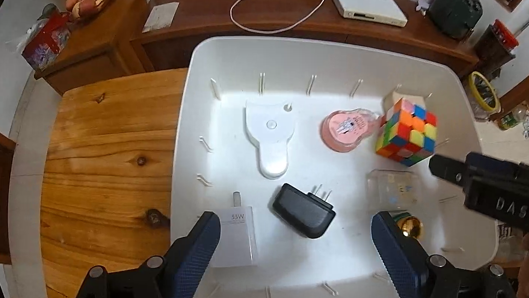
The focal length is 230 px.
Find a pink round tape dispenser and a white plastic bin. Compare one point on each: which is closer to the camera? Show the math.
Pink round tape dispenser: pixel (345, 129), depth ≈ 24.8 cm
White plastic bin: pixel (333, 276), depth ≈ 20.8 cm
Comparison: 20.8 < 24.8
Answer: white plastic bin
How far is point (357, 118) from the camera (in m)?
0.26
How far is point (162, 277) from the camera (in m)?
0.06
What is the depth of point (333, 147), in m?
0.25
